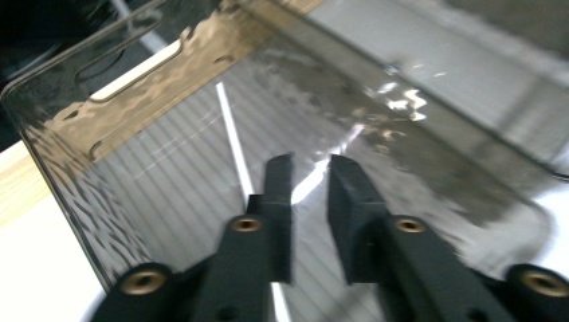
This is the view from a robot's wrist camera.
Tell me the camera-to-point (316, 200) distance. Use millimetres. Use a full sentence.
The range from the camera to point (316, 200) is 207 mm.

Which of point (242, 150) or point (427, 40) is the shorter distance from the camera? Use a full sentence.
Weighing point (242, 150) against point (427, 40) for camera distance, the nearer is point (242, 150).

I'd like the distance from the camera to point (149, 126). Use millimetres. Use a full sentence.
Relative to the camera, point (149, 126) sits at a depth of 250 mm.

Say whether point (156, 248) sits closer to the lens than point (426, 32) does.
yes

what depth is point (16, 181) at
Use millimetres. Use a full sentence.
The z-distance from the camera to point (16, 181) is 237 mm.

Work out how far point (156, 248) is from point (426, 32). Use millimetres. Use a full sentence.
The distance of point (156, 248) from point (426, 32) is about 298 mm.

